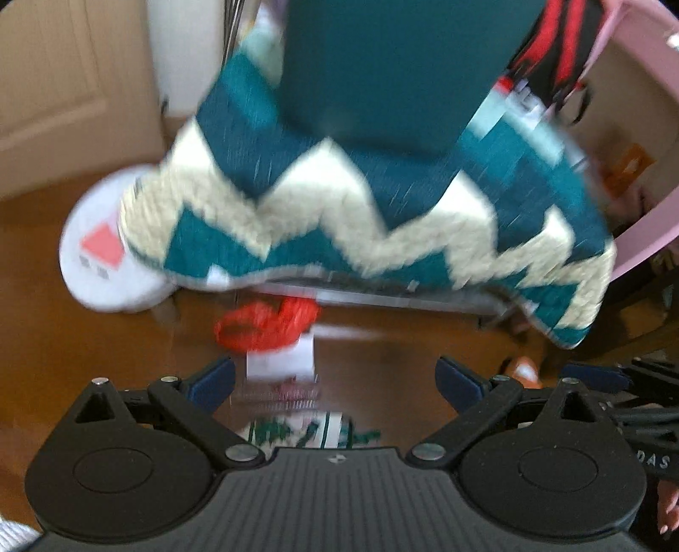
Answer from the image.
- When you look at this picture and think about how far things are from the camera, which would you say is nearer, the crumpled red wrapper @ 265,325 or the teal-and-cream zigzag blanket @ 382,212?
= teal-and-cream zigzag blanket
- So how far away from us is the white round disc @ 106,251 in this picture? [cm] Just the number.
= 42.1
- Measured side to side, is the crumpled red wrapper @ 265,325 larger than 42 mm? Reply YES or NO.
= YES.
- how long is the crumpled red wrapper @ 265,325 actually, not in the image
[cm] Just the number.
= 20.2
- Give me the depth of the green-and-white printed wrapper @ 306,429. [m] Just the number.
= 0.509
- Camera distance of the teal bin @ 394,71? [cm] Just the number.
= 21.8
